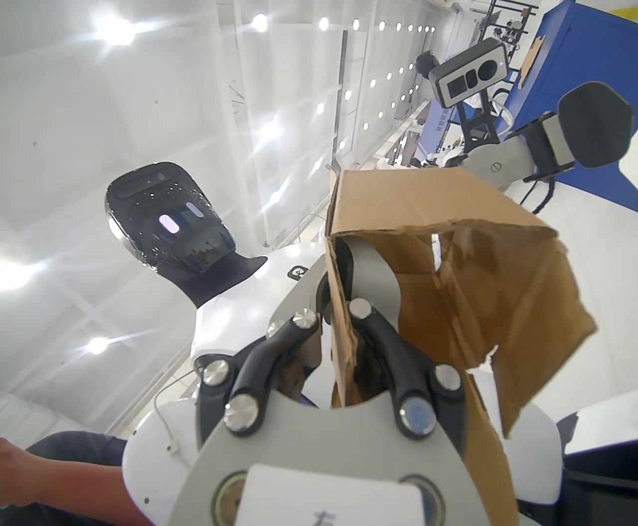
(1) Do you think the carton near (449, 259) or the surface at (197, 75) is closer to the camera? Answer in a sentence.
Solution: The nearer to the camera, of the carton near (449, 259) and the surface at (197, 75), is the carton near (449, 259).
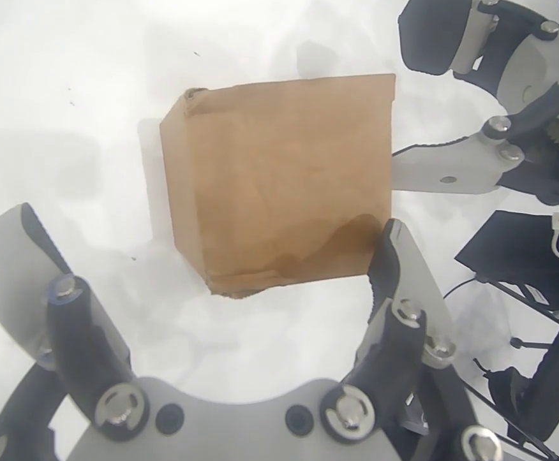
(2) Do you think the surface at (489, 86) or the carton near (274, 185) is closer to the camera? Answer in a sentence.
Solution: The nearer to the camera, of the surface at (489, 86) and the carton near (274, 185), is the carton near (274, 185).
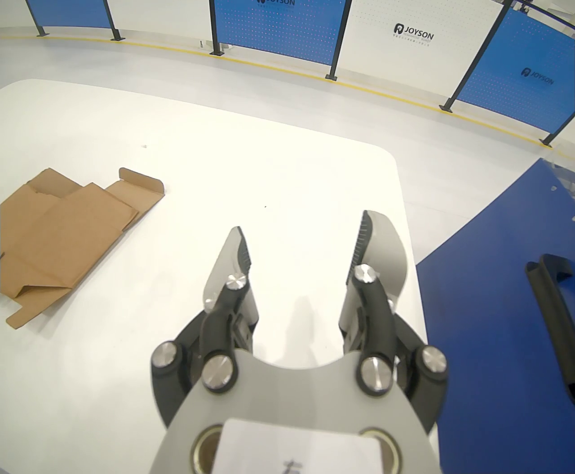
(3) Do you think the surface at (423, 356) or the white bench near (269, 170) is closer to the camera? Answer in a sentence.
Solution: The nearer to the camera, of the surface at (423, 356) and the white bench near (269, 170), is the surface at (423, 356).
